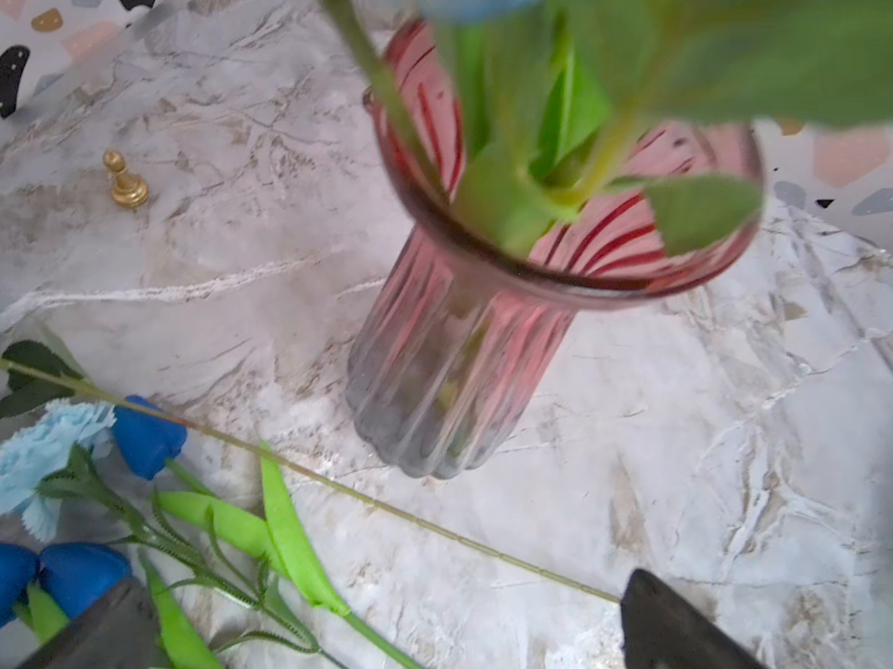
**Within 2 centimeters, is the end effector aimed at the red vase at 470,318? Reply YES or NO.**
NO.

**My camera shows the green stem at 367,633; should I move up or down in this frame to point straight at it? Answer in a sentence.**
To point straight at the green stem at 367,633, the robot's hand shifts in its camera picture down.

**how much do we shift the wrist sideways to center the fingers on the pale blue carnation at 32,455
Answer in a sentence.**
The lateral move that lines the hand up with the pale blue carnation at 32,455 is 16.7 centimeters to the left.

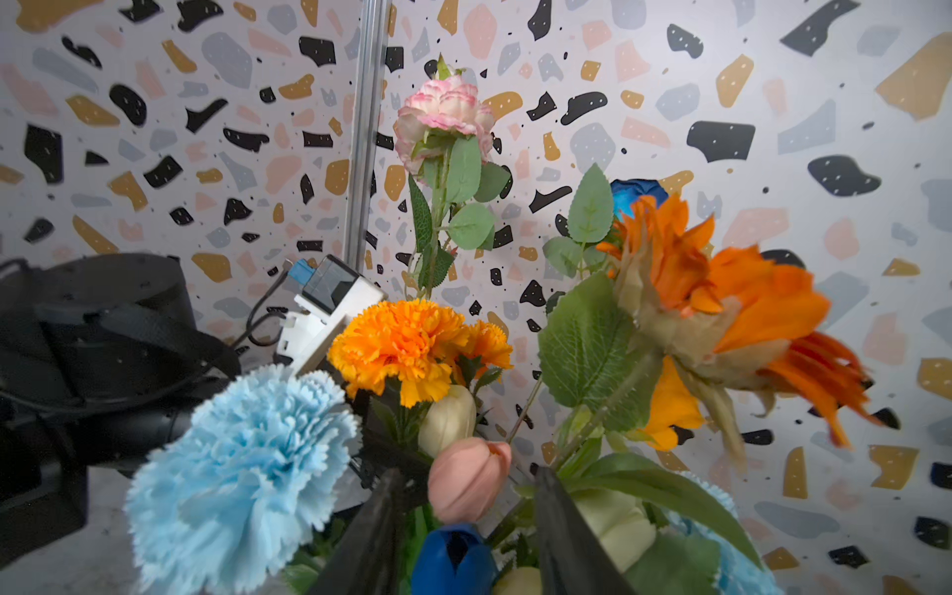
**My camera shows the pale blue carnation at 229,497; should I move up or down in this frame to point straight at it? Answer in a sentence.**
To point straight at the pale blue carnation at 229,497, the robot's hand shifts in its camera picture down.

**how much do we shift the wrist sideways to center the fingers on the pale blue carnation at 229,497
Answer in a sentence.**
The lateral move that lines the hand up with the pale blue carnation at 229,497 is 7.5 centimeters to the left.

